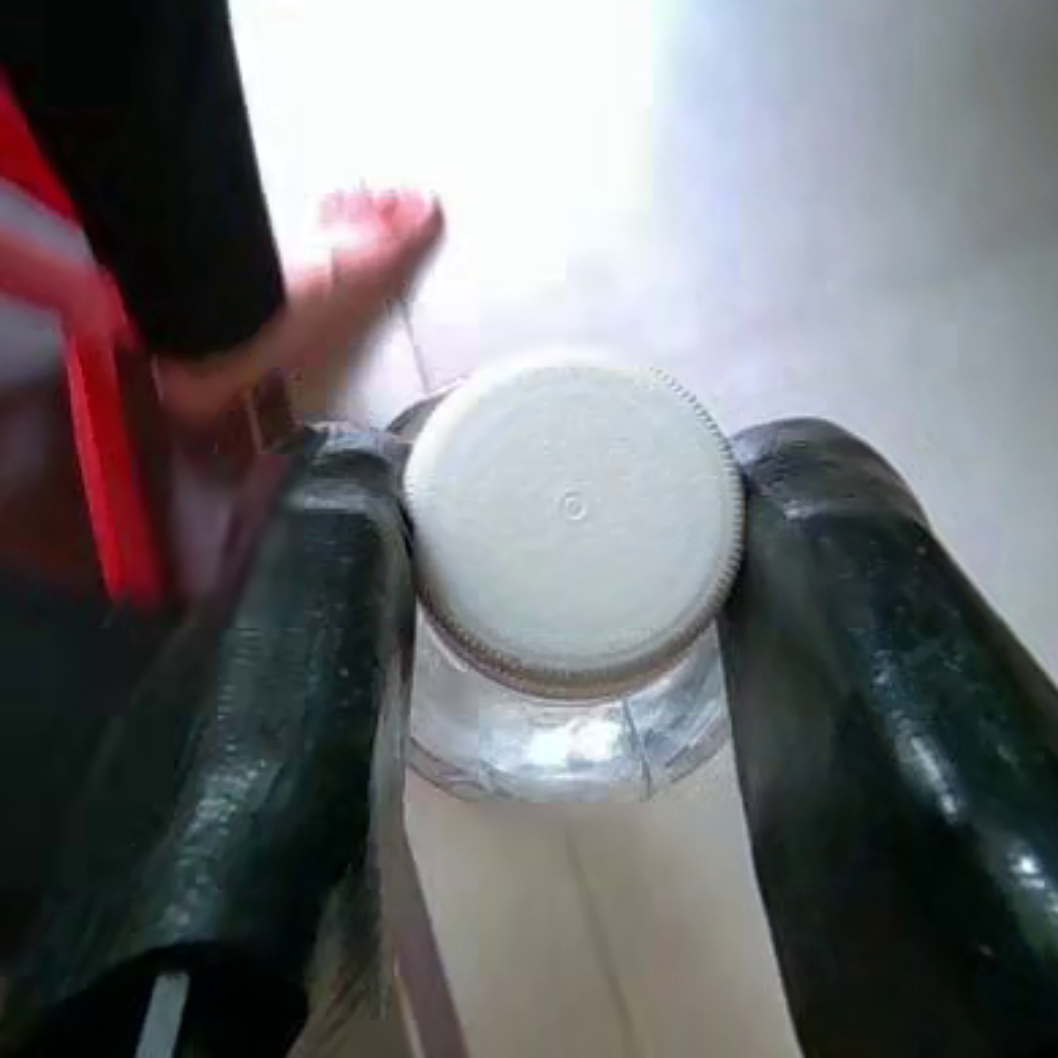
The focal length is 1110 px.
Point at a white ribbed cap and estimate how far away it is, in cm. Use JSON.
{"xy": [572, 480], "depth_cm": 8.8}
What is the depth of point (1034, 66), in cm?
80.9
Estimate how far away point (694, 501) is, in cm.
8.7
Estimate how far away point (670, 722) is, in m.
0.112
